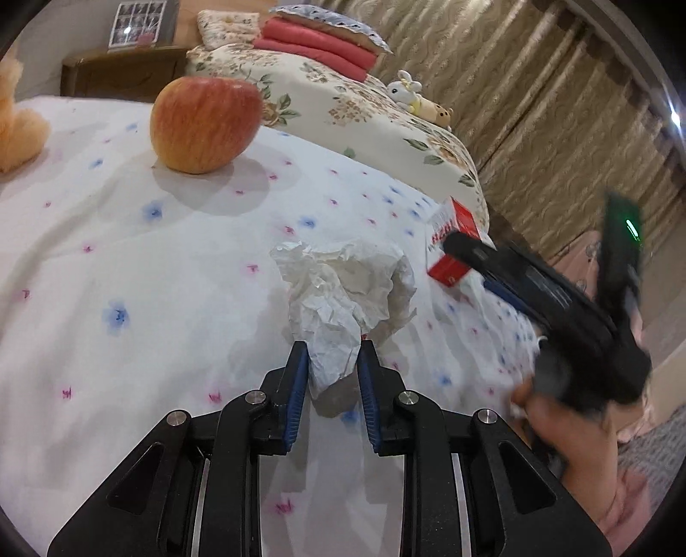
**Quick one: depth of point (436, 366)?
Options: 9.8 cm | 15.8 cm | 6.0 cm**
15.8 cm

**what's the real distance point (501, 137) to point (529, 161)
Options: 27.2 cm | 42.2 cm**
27.2 cm

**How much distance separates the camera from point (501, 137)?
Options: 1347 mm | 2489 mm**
1347 mm

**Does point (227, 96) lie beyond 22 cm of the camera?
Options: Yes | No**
No

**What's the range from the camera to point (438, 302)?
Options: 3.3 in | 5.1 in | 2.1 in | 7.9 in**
7.9 in

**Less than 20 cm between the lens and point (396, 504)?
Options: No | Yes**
Yes

